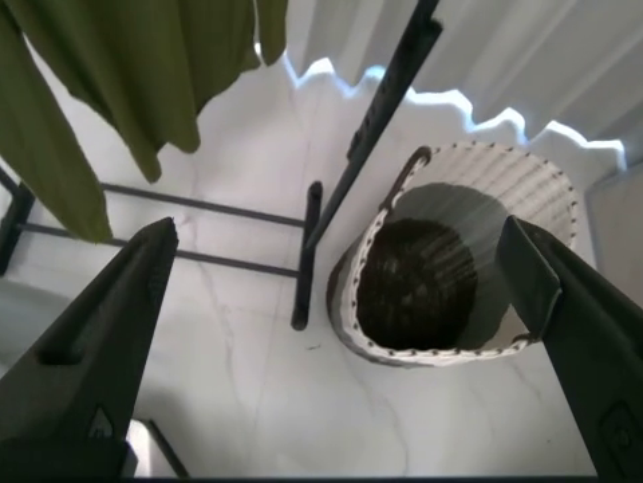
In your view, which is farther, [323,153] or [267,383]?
[323,153]

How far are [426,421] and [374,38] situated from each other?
1.006 metres

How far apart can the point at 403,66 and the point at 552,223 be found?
20.20 inches

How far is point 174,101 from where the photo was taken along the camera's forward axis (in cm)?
59.3

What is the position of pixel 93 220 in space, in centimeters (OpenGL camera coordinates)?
(-38.1, 3.5, -70.8)

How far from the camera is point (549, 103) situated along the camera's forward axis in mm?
1334

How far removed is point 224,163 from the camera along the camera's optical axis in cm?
119.4

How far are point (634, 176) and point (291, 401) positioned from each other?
1.181 metres

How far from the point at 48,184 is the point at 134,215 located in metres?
0.533

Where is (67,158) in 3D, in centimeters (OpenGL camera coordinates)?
(-33.6, 10.9, -55.9)

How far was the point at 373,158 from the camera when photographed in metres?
1.300

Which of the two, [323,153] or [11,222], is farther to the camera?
[323,153]

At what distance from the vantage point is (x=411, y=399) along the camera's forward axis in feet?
3.502

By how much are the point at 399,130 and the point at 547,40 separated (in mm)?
443

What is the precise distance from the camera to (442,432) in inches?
41.43

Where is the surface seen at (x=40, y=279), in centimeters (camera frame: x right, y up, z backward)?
(-65.7, -8.9, -98.6)

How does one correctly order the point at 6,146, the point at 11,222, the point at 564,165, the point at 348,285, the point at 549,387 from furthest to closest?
the point at 564,165 → the point at 549,387 → the point at 11,222 → the point at 348,285 → the point at 6,146

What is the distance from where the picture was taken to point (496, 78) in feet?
4.247

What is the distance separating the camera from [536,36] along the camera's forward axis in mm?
1126

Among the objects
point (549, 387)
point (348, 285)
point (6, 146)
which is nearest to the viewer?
point (6, 146)

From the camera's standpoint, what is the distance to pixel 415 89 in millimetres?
1395

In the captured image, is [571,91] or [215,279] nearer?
[215,279]

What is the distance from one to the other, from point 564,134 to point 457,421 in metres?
1.021
